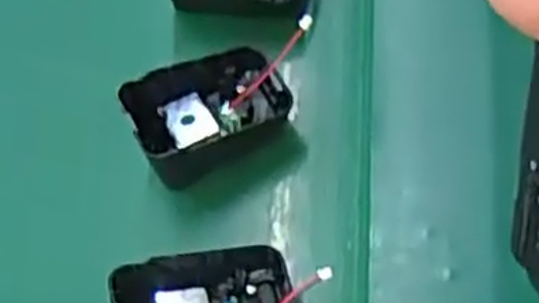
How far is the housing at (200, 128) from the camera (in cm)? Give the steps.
Edge pixels: (140, 149), (278, 71)
Physical span ≈ 6.9 cm
Span in pixels = √((278 - 140)² + (149 - 71)²) = 159 px
Focal length ≈ 930 px
Depth = focal length × physical span / span in pixels = 930 × 6.9 / 159 = 40.4 cm
